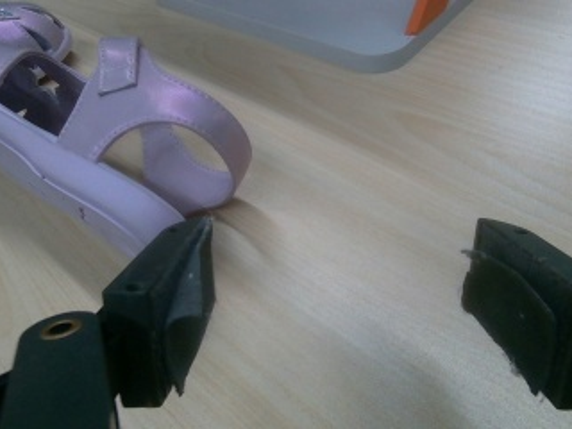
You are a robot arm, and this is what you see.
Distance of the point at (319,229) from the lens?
16.5 centimetres.
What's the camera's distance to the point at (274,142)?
Estimated at 20.3 centimetres.
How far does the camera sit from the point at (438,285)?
That's 14.1 centimetres.
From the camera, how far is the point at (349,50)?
Close to 22.6 centimetres.
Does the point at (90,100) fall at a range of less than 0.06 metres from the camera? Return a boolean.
False
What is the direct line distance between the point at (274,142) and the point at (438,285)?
Roughly 10.9 centimetres.
